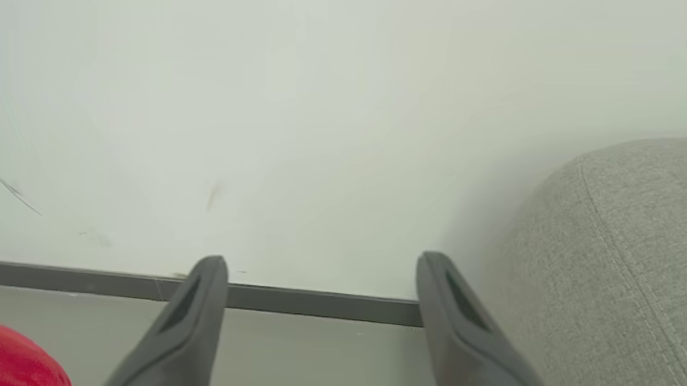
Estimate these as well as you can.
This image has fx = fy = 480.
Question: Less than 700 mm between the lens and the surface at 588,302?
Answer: yes

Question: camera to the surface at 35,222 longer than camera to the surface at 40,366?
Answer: yes

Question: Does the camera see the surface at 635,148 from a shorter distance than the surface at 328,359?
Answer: yes

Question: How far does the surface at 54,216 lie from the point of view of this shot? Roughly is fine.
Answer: 574 mm

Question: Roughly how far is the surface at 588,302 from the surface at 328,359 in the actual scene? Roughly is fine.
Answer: 380 mm

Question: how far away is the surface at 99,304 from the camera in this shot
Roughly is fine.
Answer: 635 mm

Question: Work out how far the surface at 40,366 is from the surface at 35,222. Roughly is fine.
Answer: 420 mm

